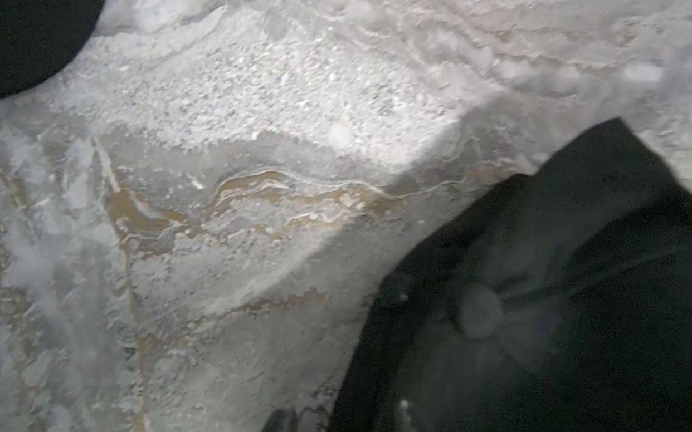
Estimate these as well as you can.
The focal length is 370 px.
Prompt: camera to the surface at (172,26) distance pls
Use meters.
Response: 0.163 m

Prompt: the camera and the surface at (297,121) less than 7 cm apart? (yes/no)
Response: no

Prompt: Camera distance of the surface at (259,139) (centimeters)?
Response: 16.6 cm

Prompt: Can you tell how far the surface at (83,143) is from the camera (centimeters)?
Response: 14.8 cm

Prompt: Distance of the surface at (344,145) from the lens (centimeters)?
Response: 17.5 cm

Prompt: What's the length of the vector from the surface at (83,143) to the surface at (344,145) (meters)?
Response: 0.106 m

